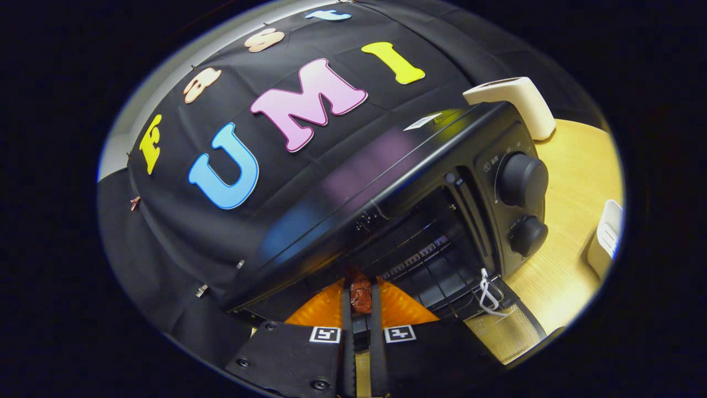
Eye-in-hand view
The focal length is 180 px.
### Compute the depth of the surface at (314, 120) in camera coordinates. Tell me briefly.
The camera is 53.3 cm from the surface at (314, 120).

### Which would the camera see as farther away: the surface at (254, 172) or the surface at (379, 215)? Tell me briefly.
The surface at (254, 172) lies farther out.

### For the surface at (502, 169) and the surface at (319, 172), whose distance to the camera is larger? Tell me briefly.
The surface at (319, 172), I'd say.

